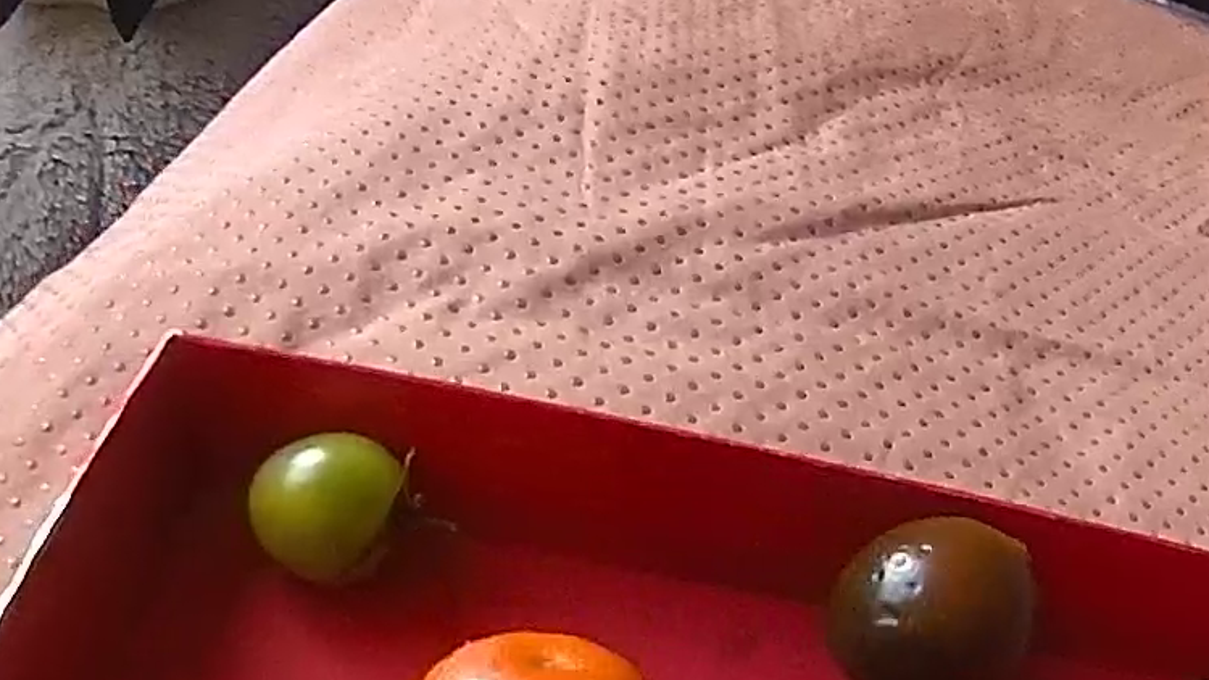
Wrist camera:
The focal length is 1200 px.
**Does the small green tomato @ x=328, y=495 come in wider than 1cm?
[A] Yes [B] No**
[A]

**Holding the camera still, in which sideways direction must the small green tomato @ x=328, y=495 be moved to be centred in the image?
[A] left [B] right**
[B]

